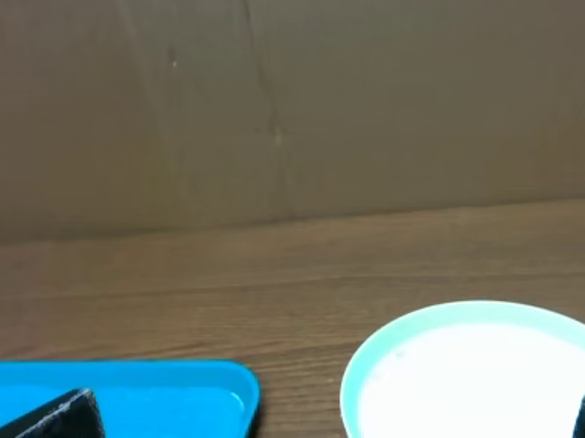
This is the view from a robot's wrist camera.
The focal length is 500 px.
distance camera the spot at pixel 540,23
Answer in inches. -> ~18.8 in
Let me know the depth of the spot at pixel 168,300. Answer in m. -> ~0.531 m
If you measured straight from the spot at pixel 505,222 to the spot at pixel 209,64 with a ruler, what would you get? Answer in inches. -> ~15.1 in
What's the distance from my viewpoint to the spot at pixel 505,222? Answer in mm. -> ~538 mm
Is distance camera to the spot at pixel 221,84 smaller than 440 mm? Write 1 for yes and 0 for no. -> 0
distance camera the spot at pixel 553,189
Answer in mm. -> ~553 mm
